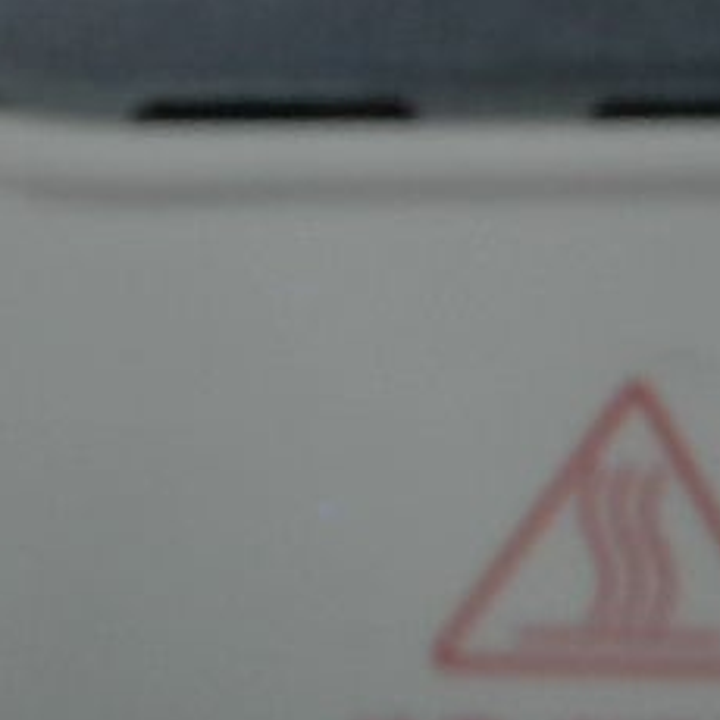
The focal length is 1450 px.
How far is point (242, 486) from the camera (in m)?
0.066
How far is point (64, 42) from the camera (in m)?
0.066
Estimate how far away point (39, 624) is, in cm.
6.6
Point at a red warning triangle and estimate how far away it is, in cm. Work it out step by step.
Location: (624, 574)
Edge pixels: (616, 675), (621, 394)
Size in the image = sqrt((621 - 616)**2 + (675 - 394)**2) = 281 px
True size ~ 1.3 cm
Distance = focal length * true size / size in the image = 1450 * 1.3 / 281 = 6.7 cm
